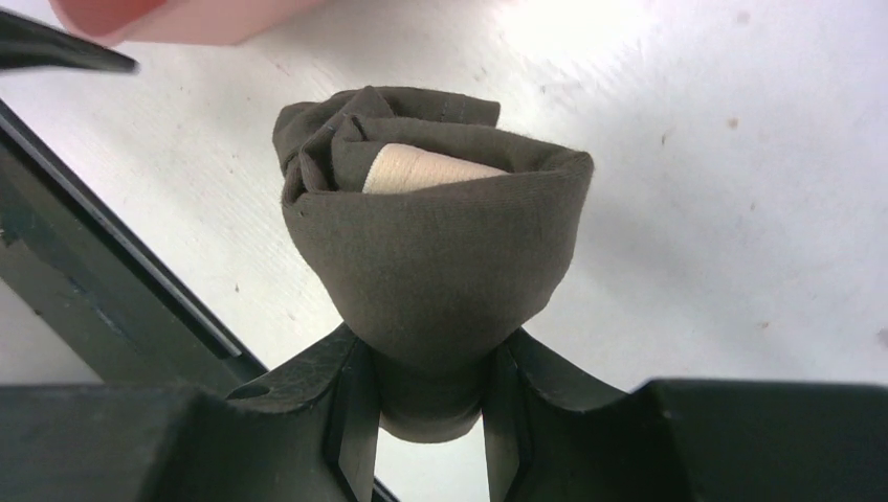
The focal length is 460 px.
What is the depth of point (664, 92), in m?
0.22
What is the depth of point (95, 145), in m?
0.35
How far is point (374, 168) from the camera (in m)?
0.09
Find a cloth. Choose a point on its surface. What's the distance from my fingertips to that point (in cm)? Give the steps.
Where the fingertips would meet: pixel (431, 306), depth: about 14.9 cm
Cloth: pixel (439, 260), depth: about 8.2 cm
Forward = object depth - fingertip depth = 8.2 - 14.9 = -6.7 cm
Right of the fingertips: about 0.3 cm
Down from the fingertips: about -1.6 cm
Straight-line distance = sqrt(forward^2 + right^2 + down^2) = sqrt((-6.7)^2 + 0.3^2 + (-1.6)^2) = 6.9 cm
